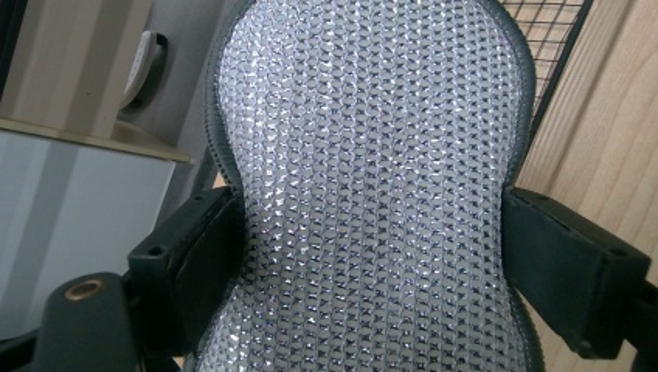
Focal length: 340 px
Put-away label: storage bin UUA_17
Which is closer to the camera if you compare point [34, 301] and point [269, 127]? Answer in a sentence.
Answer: Between point [34, 301] and point [269, 127], the one more in the foreground is point [269, 127].
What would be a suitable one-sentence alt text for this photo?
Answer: A robot gripper's black fingers sit on either side of a shiny silver-grey woven pad with a dark stitched edge.
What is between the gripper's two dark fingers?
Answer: A silvery grey scrubbing pad
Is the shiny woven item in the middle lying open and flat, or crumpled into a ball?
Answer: Open and fairly flat
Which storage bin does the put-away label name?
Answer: The label names storage bin UUA_17.
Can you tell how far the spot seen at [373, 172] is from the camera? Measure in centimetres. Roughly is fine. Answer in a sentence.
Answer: Relative to the camera, the spot seen at [373, 172] sits at a depth of 9 centimetres.
